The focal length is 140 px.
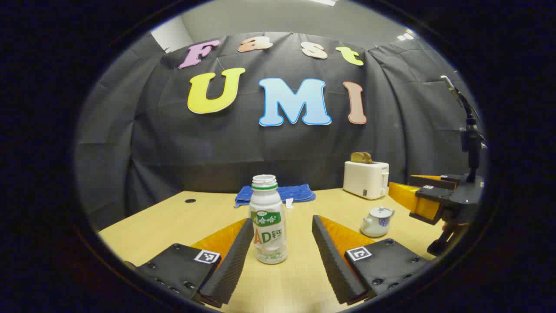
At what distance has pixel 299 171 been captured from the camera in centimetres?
67.0

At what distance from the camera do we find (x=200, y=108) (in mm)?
604

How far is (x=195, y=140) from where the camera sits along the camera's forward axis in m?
0.630

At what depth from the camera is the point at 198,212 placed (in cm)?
40.6

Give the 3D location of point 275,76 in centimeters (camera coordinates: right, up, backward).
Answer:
(-1.9, 50.6, -62.7)

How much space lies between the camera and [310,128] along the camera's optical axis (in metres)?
0.664

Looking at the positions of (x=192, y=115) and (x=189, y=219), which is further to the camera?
(x=192, y=115)

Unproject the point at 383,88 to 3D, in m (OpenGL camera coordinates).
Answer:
(0.742, 0.568, -0.645)

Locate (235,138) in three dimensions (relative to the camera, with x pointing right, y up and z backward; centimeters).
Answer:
(-21.1, 11.6, -64.5)

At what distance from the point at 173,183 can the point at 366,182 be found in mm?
989

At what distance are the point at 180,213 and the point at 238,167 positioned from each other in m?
0.369

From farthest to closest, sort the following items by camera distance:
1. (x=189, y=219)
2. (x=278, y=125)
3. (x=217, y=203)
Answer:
(x=278, y=125), (x=217, y=203), (x=189, y=219)

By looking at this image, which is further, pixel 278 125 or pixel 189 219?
pixel 278 125

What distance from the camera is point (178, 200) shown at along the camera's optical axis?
0.488 m

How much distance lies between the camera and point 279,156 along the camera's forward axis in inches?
25.96

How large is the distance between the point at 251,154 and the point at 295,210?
35.8cm

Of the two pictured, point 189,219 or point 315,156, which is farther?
point 315,156

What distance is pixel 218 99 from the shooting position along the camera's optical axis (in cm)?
60.8

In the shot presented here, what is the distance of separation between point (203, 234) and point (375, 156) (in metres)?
0.906

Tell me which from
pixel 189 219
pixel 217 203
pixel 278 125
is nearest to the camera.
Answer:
pixel 189 219

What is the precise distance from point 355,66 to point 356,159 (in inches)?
30.79

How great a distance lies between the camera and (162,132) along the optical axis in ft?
1.985

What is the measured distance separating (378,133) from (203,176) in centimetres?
104.9
